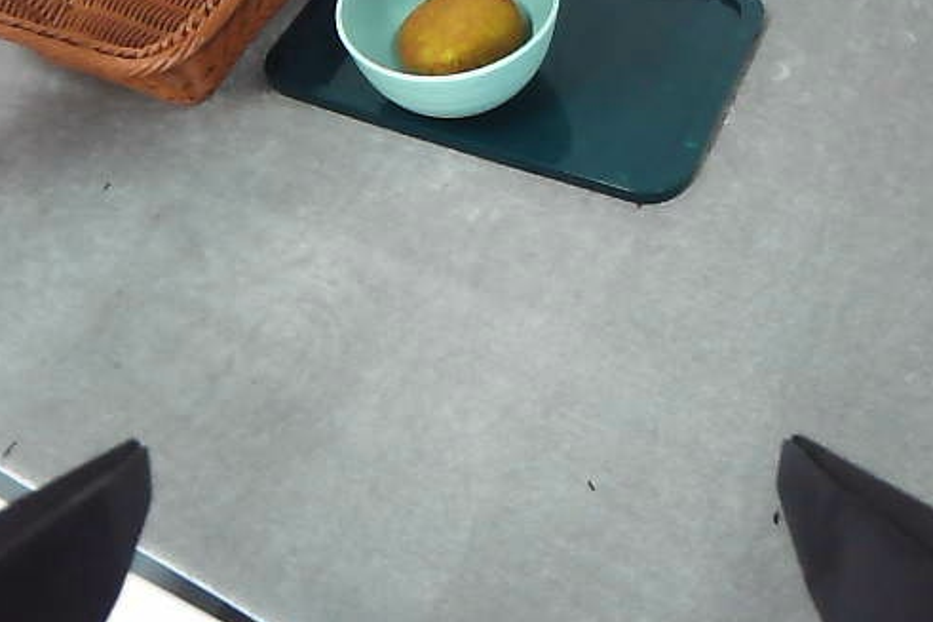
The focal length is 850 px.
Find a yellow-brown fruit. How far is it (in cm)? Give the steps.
Location: (460, 29)
Edges: (397, 49), (519, 8)
Span in pixels = sqrt((519 - 397)^2 + (49 - 8)^2) = 129 px
Real span ≈ 7.1 cm
Depth = focal length * real span / span in pixels = 850 * 7.1 / 129 = 46.8 cm
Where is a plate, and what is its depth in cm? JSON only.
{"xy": [658, 71], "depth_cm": 48.2}
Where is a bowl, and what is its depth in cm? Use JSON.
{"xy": [449, 92], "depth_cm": 43.4}
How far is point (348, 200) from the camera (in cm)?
46.5
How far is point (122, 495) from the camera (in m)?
0.11
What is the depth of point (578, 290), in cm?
41.5
